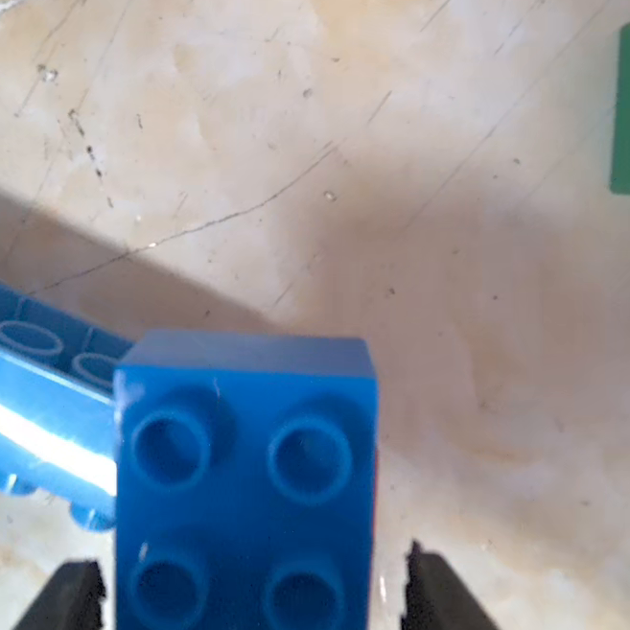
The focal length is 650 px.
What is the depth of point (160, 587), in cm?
7.9
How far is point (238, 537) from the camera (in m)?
0.078
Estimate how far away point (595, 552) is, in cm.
14.0
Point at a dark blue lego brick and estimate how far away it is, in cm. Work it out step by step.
Location: (246, 415)
Endpoints: (118, 580), (370, 580)
Apparent span = 370 - 118 = 252 px
Real span ~ 3.0 cm
Distance from the camera = focal length * real span / apparent span = 650 * 3.0 / 252 = 7.7 cm
